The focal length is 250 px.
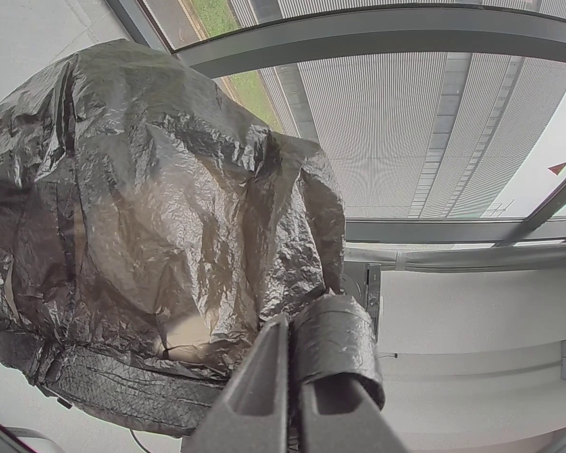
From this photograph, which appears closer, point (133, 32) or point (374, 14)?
point (374, 14)

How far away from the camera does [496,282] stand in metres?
1.832

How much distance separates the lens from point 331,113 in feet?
2.991

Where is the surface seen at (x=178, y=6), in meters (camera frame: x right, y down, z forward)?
(-0.347, -0.689, 0.561)

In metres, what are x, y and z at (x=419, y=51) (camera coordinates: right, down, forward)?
(0.344, -0.427, 0.465)

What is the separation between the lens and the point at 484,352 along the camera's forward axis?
1.798m

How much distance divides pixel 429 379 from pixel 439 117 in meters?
2.294

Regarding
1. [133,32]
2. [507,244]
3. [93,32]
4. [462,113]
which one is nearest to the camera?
[93,32]

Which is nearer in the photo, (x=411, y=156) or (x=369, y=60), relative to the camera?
(x=369, y=60)

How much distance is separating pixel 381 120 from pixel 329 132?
231mm

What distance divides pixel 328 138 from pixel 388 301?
5.462 ft

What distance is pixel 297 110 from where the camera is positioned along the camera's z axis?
93.3 cm

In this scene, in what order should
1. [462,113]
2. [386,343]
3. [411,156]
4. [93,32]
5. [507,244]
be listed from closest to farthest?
[93,32]
[462,113]
[411,156]
[507,244]
[386,343]

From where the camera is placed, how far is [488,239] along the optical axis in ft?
5.012

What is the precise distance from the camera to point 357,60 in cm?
66.7

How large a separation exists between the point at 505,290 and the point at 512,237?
676 millimetres

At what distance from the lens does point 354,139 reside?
1028 mm

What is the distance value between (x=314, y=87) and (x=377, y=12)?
1.184 ft

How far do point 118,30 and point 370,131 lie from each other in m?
1.036

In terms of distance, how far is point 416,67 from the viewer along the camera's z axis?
0.629 metres

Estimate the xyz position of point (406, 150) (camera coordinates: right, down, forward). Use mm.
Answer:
(574, -339, 1028)

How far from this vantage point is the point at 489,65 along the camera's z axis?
1.750 ft
